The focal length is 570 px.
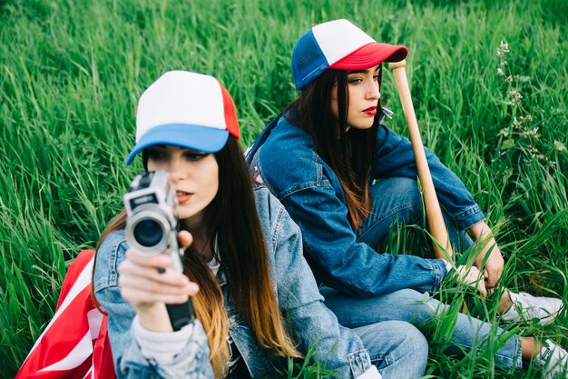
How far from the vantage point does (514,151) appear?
8.36ft

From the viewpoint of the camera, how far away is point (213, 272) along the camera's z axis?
158cm

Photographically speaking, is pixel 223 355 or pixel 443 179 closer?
pixel 223 355

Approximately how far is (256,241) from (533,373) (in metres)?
1.03

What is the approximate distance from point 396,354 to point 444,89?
161 centimetres

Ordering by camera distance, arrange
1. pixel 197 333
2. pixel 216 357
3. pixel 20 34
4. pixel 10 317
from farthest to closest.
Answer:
1. pixel 20 34
2. pixel 10 317
3. pixel 216 357
4. pixel 197 333

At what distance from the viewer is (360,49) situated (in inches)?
75.0

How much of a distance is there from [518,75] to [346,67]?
1254 millimetres

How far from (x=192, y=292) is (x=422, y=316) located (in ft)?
3.25

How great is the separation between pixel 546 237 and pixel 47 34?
3.24 m

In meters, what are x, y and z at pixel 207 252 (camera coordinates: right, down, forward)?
(-0.21, 0.17, 1.59)

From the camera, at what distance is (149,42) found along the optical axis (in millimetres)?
3504

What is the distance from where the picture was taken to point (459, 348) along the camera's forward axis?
1.81m

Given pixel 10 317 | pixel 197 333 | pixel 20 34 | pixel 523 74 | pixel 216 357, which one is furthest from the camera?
pixel 20 34

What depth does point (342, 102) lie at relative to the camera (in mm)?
1928

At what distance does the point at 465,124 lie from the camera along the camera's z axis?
9.00 feet

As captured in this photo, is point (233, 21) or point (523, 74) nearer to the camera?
point (523, 74)

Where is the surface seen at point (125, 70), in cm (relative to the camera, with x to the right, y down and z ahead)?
(-88, -66, 317)

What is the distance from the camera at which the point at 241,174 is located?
4.84ft

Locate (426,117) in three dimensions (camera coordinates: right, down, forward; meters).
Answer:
(0.65, -0.33, 2.64)

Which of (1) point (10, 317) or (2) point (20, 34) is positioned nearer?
(1) point (10, 317)

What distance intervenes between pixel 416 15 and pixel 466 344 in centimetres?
256

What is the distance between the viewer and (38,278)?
6.70ft
